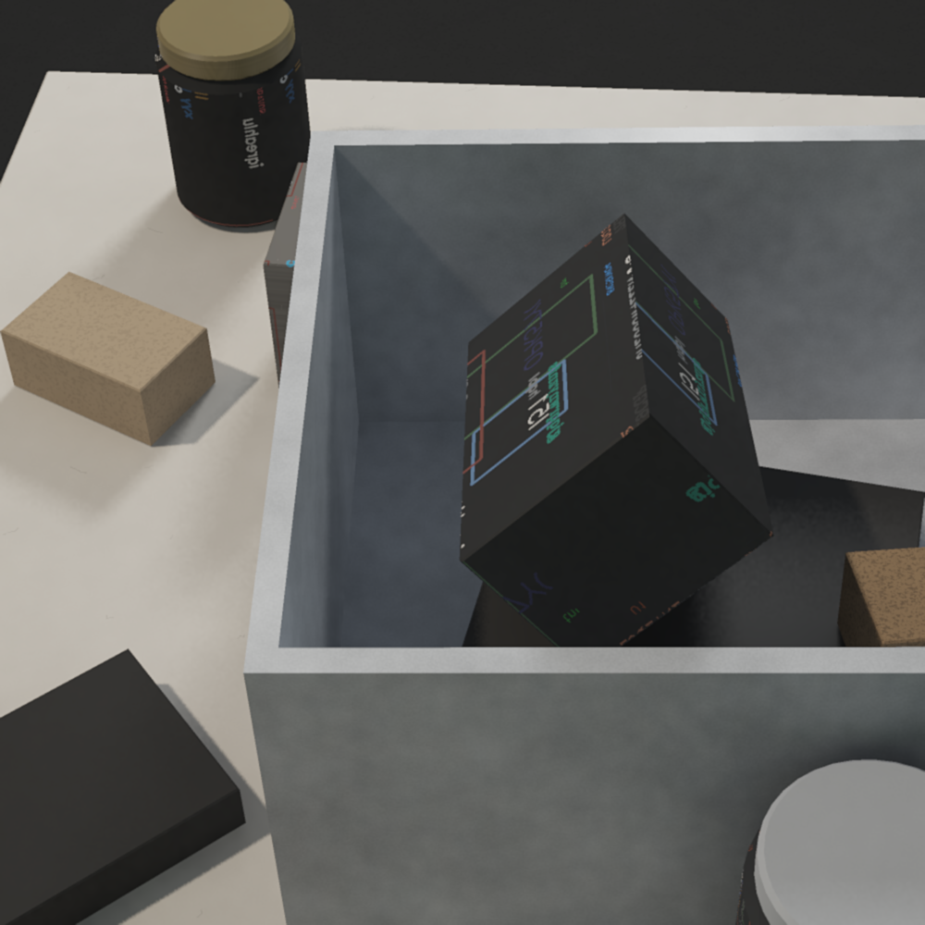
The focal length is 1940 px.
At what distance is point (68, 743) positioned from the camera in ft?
2.62

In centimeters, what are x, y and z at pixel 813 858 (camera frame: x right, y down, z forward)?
(11.2, 12.6, 61.9)

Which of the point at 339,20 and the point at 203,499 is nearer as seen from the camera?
the point at 203,499

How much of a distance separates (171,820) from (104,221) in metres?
0.42

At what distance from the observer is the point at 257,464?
3.095 feet

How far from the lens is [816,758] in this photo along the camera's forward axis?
0.66 m

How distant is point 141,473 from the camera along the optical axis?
0.94 m

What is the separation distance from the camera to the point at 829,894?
61.0cm

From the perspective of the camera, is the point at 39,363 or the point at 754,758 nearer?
the point at 754,758

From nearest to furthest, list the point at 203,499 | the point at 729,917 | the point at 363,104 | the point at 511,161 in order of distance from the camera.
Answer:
the point at 729,917 → the point at 511,161 → the point at 203,499 → the point at 363,104

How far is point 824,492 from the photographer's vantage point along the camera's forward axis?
815mm

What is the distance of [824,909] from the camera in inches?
23.87

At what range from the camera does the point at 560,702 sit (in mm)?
644

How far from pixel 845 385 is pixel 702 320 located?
0.18 meters

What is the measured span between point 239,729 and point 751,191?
32.3 centimetres

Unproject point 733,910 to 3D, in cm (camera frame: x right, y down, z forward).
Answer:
(10.3, 16.9, 73.4)

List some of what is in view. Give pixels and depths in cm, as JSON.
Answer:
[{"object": "box", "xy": [109, 357], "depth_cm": 94.4}]

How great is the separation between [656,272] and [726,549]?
0.471ft
